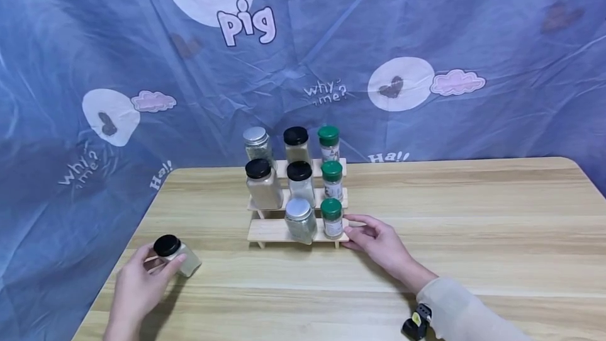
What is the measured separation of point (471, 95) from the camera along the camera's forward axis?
0.58m

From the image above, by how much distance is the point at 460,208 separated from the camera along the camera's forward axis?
0.60 m

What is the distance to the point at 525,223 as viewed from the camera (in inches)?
22.07

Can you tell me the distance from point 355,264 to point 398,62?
0.43 metres

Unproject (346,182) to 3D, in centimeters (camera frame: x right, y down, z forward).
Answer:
(10.5, 3.2, 70.4)

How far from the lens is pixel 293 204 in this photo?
514 mm

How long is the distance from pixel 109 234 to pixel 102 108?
28.2 centimetres

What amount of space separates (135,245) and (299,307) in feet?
1.28

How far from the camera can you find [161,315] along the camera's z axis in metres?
0.51

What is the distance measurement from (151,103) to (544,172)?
2.861ft

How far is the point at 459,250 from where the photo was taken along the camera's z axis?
535mm

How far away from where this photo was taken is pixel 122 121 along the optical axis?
2.042ft

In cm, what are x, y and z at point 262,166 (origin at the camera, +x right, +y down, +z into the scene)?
(-6.9, -0.7, 50.9)

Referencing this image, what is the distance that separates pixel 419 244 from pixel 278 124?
411 millimetres

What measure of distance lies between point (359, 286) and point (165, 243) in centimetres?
35.6

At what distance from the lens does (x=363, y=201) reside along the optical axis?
652 mm

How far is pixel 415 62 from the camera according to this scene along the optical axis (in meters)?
0.55

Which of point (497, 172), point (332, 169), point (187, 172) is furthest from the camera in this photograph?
point (187, 172)

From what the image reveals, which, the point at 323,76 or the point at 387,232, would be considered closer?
the point at 387,232

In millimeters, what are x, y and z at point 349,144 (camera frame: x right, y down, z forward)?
(113, -70, 714)

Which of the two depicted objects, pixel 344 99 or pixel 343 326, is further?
pixel 344 99

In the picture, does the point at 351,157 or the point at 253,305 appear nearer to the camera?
the point at 253,305

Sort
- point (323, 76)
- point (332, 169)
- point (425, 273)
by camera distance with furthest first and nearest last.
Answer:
point (323, 76) > point (332, 169) > point (425, 273)
